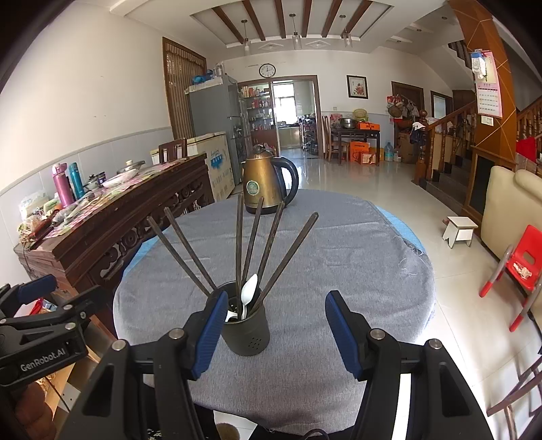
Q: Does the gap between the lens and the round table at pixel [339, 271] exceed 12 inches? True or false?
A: true
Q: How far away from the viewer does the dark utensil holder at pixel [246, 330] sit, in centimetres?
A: approx. 25.5 centimetres
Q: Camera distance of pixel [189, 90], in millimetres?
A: approx. 2405 millimetres
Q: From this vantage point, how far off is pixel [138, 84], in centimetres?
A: approx. 140.8 centimetres
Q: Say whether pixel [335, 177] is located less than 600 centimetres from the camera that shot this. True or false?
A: true
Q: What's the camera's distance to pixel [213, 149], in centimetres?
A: approx. 215.4 centimetres
